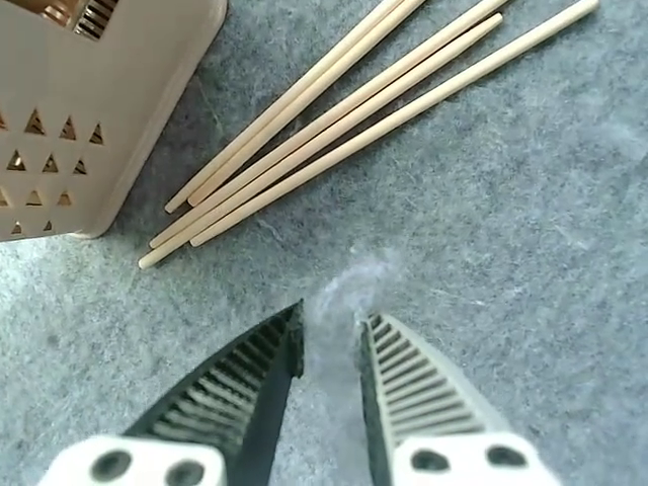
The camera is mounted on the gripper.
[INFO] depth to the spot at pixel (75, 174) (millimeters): 195
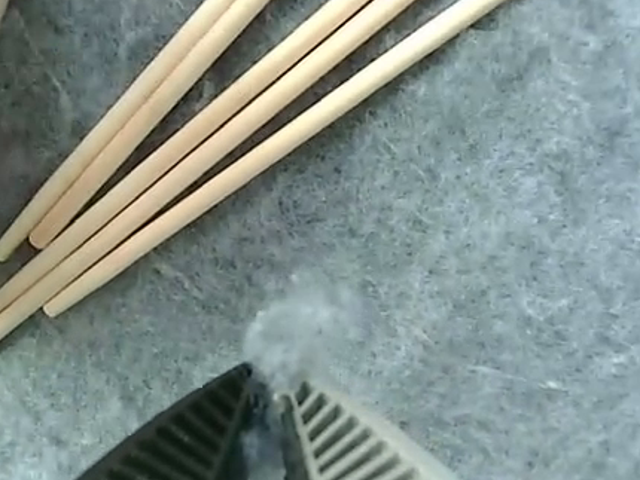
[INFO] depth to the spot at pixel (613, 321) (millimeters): 157
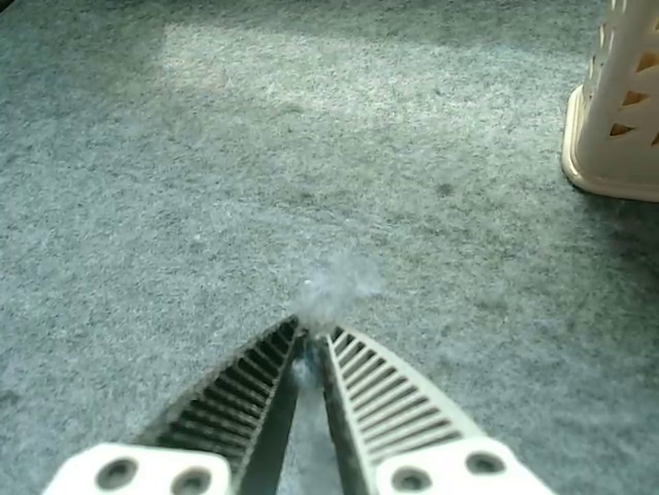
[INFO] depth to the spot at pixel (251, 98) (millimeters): 285
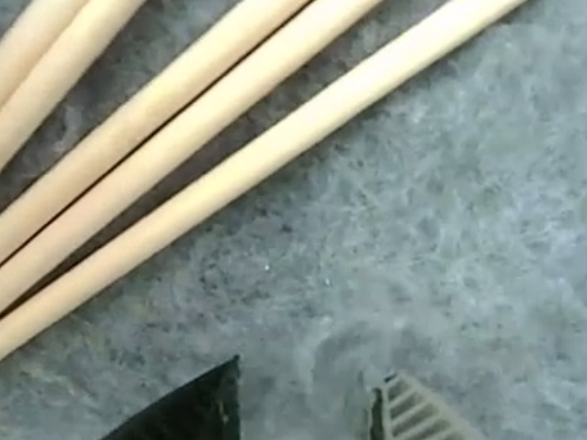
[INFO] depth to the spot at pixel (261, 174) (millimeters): 105
